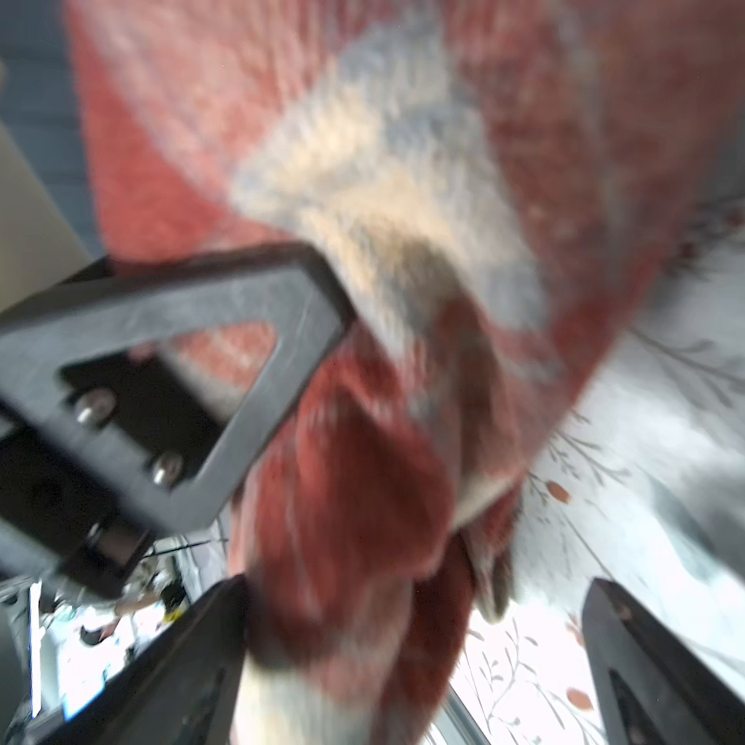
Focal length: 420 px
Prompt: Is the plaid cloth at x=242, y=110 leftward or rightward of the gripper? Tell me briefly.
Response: Going by the photo, left.

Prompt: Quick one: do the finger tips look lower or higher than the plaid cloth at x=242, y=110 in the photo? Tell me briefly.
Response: The finger tips are lower in the photo.

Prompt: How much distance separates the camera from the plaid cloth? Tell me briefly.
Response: 58 mm.

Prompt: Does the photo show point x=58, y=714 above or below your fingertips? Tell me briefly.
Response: In the photo, point x=58, y=714 is below the fingertips.

